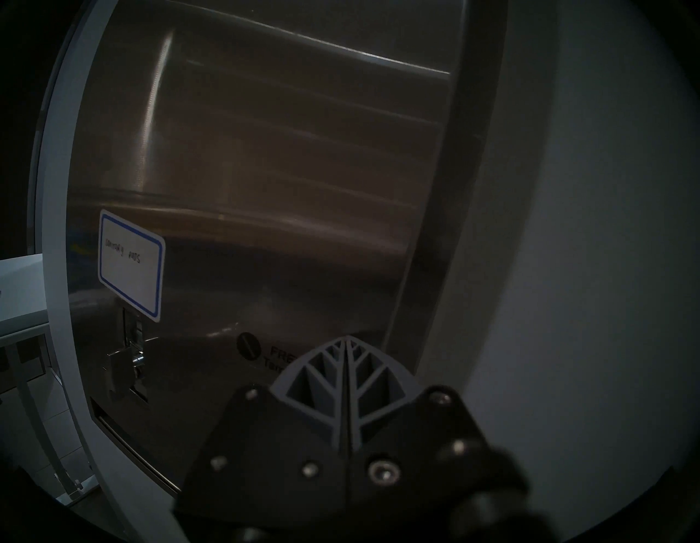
Give me the depth of the spot at pixel (410, 311).
[A] 25 cm [B] 16 cm [C] 39 cm
Answer: B
Let me know whether the spot at pixel (536, 292) is farther from the camera than 8.5 cm.
[A] No [B] Yes
Answer: B
Determine whether the spot at pixel (589, 184) or the spot at pixel (472, 383) is closer to the camera.
[A] the spot at pixel (589, 184) [B] the spot at pixel (472, 383)
Answer: A
